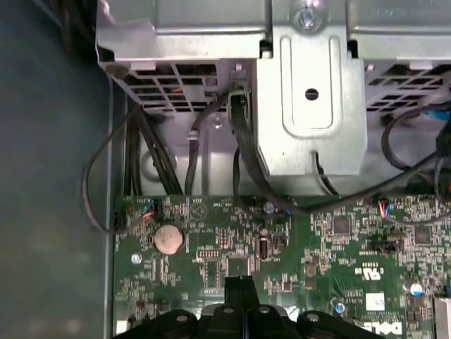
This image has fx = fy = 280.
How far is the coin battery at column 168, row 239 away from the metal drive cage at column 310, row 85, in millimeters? 134 millimetres.
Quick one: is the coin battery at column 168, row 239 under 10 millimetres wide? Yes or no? No.
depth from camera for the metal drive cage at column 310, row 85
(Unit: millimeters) 123 millimetres.
